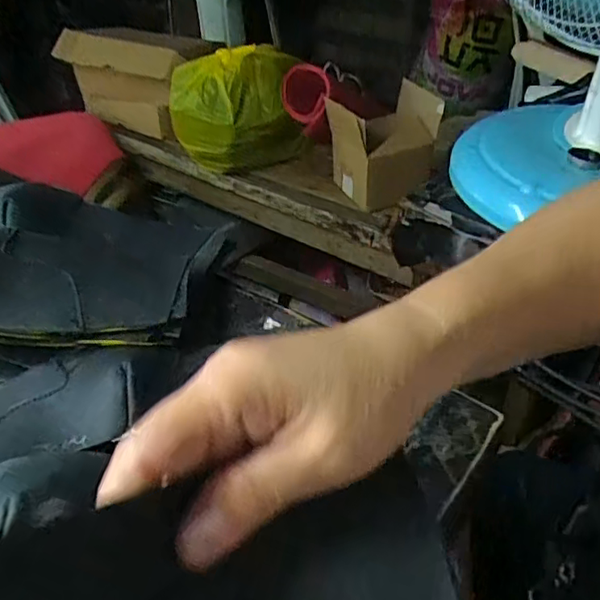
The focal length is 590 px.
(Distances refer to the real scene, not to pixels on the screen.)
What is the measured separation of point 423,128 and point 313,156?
244 millimetres

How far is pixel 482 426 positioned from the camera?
37.7cm

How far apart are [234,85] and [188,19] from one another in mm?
1316

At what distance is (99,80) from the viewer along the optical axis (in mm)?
1267

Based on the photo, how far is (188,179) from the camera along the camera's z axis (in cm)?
126.8

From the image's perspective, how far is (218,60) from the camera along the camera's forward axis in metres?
1.064

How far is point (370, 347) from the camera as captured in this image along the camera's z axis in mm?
207

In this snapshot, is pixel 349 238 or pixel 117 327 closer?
pixel 117 327

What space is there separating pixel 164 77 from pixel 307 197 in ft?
1.200

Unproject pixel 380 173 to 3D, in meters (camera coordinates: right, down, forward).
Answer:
(0.133, -0.209, 0.981)

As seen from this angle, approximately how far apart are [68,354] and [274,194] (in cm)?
80.1

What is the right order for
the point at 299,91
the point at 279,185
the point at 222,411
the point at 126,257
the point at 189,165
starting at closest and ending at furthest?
1. the point at 222,411
2. the point at 126,257
3. the point at 299,91
4. the point at 279,185
5. the point at 189,165

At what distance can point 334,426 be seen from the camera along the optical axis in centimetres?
19.2

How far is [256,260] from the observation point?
1.395 m

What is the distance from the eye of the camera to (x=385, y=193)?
3.337ft

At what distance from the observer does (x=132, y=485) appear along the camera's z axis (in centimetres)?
17.2

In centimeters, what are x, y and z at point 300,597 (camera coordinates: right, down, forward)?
(0.0, 9.4, 18.8)

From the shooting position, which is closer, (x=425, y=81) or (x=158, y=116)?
(x=158, y=116)

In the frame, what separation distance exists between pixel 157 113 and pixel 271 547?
47.43 inches

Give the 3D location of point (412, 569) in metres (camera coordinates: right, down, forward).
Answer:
(0.037, 0.090, 0.197)

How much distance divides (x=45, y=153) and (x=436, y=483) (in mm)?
1282

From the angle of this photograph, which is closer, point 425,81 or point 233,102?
point 233,102

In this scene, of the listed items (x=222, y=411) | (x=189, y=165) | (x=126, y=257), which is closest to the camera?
(x=222, y=411)
